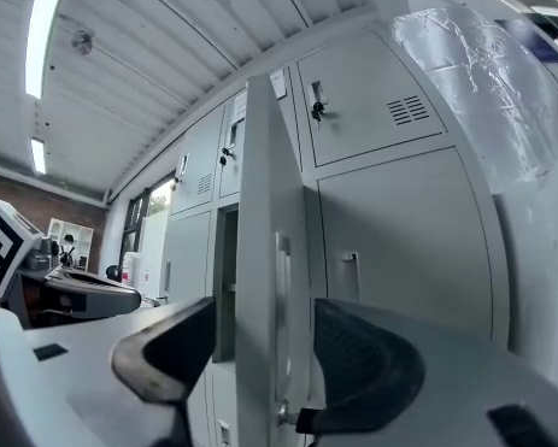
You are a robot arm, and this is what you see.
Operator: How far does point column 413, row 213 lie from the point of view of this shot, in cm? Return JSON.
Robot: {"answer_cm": 25.1}
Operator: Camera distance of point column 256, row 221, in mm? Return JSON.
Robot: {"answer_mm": 97}
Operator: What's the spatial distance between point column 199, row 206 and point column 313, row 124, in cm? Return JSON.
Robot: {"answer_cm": 41.1}
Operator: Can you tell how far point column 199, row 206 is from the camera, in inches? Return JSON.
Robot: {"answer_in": 21.3}
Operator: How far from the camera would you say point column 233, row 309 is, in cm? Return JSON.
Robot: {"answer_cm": 47.5}
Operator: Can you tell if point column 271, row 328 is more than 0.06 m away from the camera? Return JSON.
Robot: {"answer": true}
